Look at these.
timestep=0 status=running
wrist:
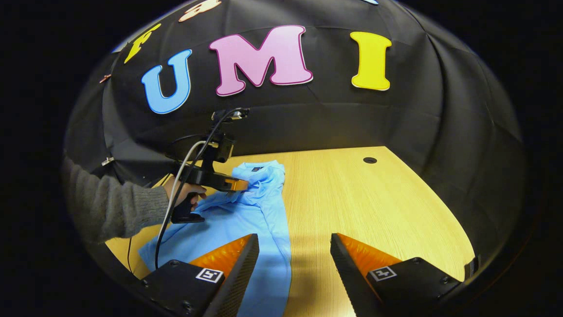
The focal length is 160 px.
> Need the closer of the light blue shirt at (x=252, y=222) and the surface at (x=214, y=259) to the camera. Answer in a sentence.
The surface at (x=214, y=259) is in front.
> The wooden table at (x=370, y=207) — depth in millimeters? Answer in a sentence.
That's 295 millimeters.
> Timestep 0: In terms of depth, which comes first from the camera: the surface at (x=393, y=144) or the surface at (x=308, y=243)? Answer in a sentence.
The surface at (x=308, y=243) is closer to the camera.
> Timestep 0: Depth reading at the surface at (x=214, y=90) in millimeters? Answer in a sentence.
It's 539 millimeters away.
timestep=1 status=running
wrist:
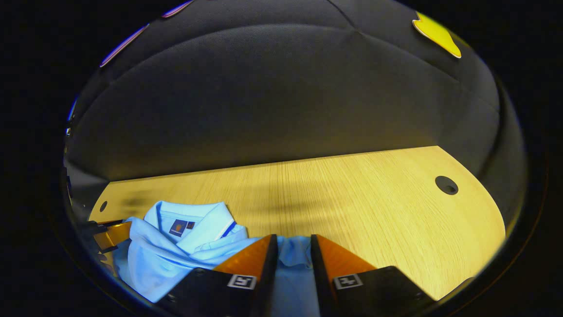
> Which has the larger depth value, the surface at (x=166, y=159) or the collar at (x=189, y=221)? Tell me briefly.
The surface at (x=166, y=159), by depth.
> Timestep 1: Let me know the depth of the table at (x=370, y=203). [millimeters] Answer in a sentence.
It's 167 millimeters away.
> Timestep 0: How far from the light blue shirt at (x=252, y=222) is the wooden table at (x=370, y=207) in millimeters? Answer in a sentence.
They're about 273 millimeters apart.
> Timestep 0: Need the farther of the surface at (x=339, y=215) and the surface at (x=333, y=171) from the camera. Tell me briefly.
the surface at (x=333, y=171)
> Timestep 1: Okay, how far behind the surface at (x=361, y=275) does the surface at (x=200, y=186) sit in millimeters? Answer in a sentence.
I'd say 180 millimeters.
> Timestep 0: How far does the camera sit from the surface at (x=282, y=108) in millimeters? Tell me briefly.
578 millimeters, roughly.
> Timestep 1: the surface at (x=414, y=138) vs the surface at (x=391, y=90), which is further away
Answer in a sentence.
The surface at (x=414, y=138) lies farther out.
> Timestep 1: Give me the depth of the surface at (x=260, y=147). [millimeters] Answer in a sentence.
The depth is 241 millimeters.
